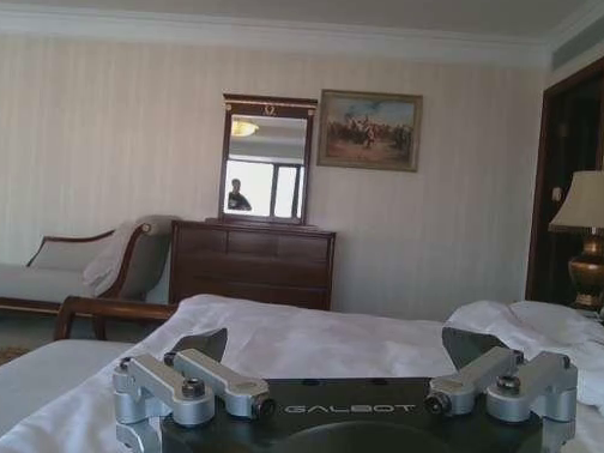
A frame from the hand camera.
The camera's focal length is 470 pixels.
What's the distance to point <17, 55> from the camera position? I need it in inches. Approximately 150.6 in.
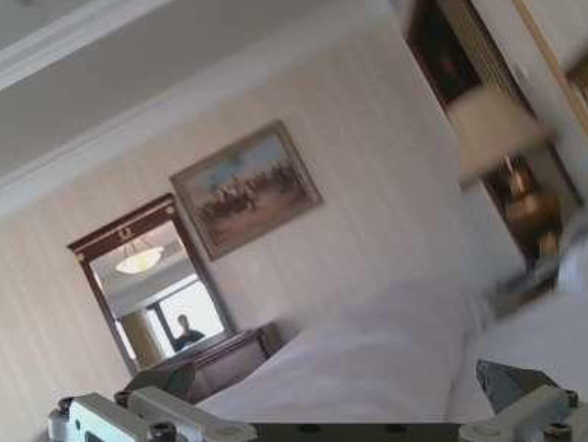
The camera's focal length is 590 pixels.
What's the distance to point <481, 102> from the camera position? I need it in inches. Approximately 91.3 in.
